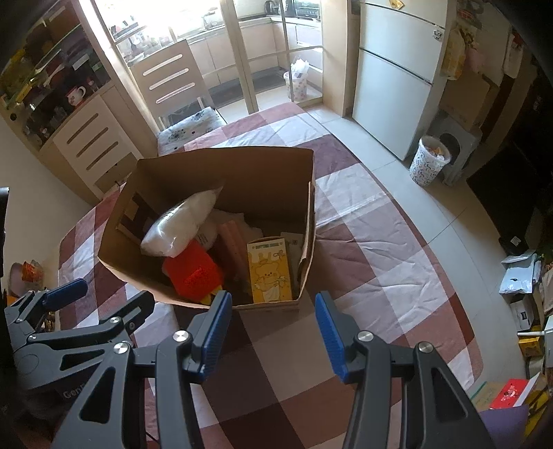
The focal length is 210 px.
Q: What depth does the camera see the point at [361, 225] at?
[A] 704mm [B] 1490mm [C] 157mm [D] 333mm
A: D
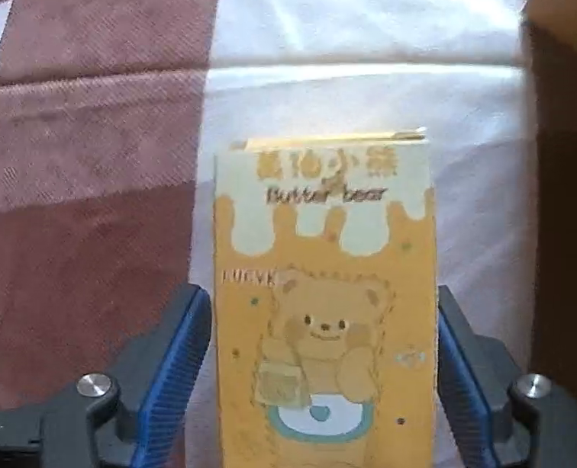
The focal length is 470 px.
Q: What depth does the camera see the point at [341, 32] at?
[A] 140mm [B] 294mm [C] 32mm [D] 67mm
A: A
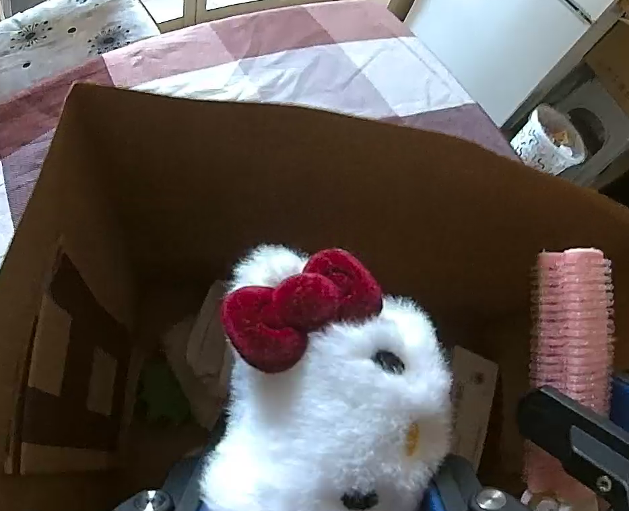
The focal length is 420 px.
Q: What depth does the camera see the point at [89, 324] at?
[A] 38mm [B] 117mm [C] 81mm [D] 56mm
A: B
